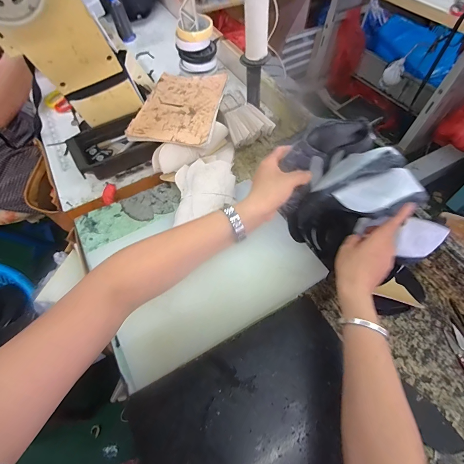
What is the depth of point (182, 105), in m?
0.64
